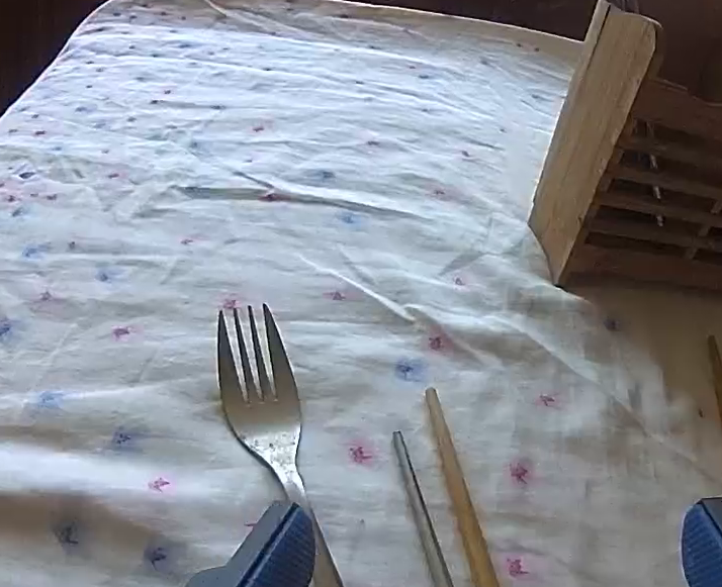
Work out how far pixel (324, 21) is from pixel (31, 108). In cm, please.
approx. 27.0 cm

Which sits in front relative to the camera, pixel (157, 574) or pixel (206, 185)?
pixel (157, 574)

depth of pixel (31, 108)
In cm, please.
approx. 37.0 cm

